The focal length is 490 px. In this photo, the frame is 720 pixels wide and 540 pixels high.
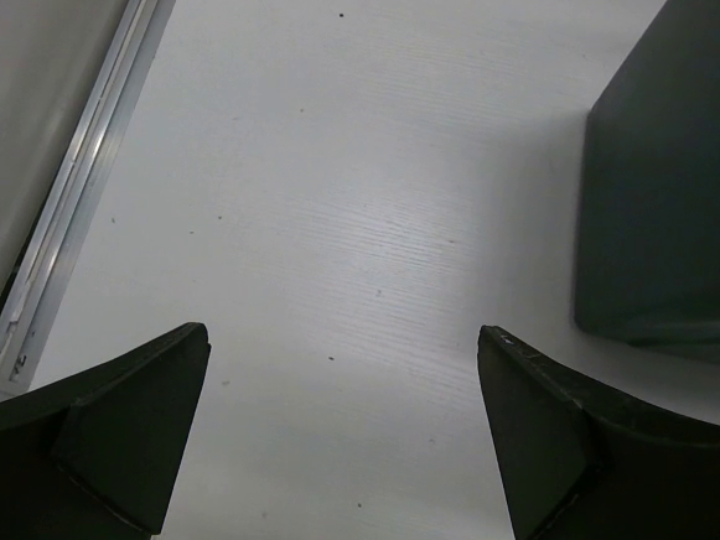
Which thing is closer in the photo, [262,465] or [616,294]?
[616,294]

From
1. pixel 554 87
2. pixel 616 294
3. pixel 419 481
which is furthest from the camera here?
pixel 554 87

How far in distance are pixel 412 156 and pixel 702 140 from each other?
22.2 centimetres

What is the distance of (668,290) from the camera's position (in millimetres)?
255

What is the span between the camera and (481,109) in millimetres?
429

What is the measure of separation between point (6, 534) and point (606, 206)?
1.234ft

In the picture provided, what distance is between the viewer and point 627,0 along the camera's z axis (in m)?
0.448

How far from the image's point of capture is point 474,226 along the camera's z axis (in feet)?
1.341

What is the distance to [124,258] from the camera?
40.8 cm

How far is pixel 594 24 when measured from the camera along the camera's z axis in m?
0.444

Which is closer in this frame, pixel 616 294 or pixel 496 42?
pixel 616 294

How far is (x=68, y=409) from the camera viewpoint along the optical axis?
0.079 metres

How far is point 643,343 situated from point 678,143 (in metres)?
0.154

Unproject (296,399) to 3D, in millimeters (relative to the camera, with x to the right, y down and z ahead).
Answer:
(-50, 103, 382)

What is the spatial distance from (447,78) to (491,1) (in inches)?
3.49

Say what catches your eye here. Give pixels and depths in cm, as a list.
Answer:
- metal rail (81, 190): 42.9 cm
- bin (678, 201): 25.7 cm

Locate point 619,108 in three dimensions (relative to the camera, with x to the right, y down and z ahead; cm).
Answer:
(18.9, -11.8, 35.5)

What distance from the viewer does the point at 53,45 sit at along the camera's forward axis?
430 mm
